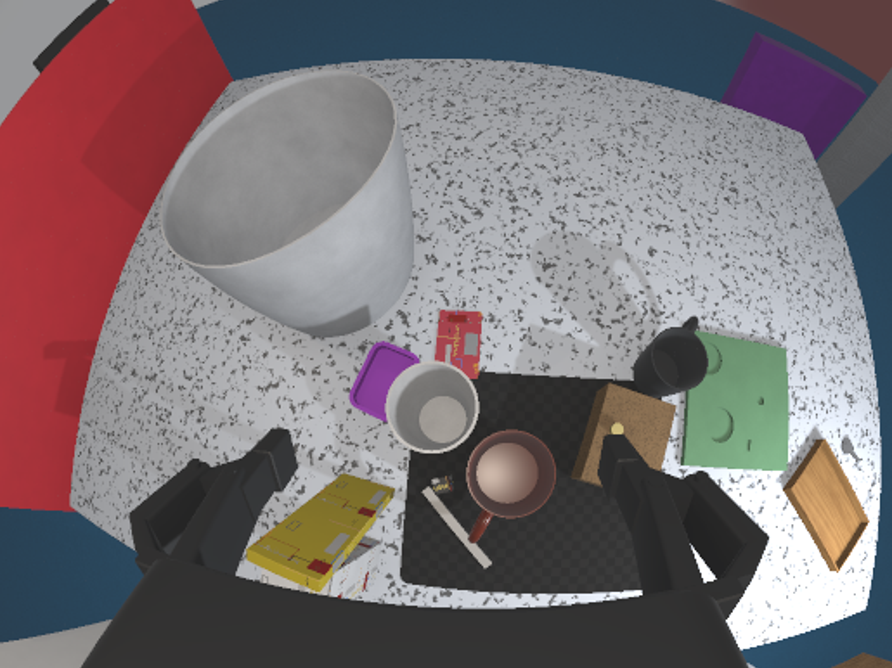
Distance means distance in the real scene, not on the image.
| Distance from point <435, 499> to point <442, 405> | 0.109 meters |
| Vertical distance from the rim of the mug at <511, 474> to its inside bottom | 0.075 meters |
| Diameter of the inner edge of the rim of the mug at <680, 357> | 0.069 meters |
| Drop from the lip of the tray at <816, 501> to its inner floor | 0.017 meters |
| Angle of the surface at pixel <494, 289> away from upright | 90 degrees |
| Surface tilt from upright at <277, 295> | 3 degrees |
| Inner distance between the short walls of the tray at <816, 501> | 0.185 meters |
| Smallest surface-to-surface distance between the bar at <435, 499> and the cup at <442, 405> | 0.048 meters |
